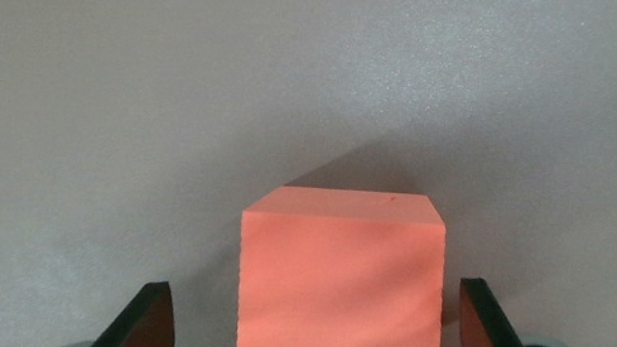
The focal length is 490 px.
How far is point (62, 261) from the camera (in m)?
0.21
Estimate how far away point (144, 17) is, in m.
0.21
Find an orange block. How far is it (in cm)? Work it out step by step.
Location: (338, 333)
Edges: (240, 296), (440, 305)
Apparent span = √((440 − 240)² + (305 − 296)²) = 200 px
Actual span ≈ 6.0 cm
Distance = focal length × actual span / apparent span = 490 × 6.0 / 200 = 14.7 cm
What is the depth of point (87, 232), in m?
0.21
